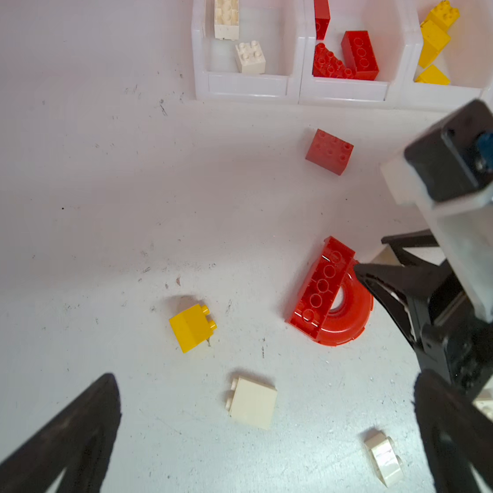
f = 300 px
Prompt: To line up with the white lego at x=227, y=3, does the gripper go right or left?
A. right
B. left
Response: B

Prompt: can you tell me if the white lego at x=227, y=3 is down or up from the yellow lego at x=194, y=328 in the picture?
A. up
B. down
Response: A

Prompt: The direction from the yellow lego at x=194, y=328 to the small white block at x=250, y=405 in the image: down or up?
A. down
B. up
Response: A

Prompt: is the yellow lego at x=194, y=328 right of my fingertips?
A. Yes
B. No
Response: B

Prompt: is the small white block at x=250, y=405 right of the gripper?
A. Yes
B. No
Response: B

